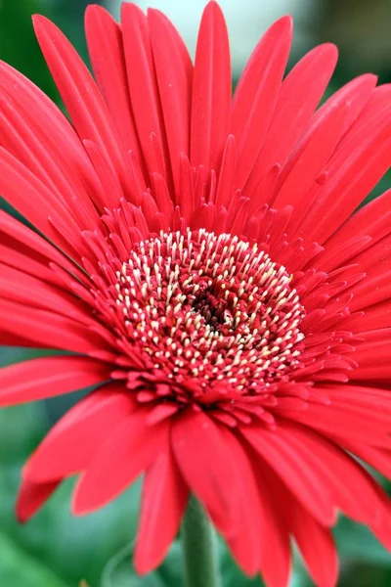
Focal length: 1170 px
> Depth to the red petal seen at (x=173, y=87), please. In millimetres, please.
Depth: 176 mm.
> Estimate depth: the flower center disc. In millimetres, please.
Its depth is about 184 mm.
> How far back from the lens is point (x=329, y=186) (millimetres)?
179 mm from the camera.
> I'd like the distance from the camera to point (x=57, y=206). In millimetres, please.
I'd estimate 161 mm.
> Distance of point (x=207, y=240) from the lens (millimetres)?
Looks like 186 mm.
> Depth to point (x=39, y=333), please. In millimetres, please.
About 142 mm.
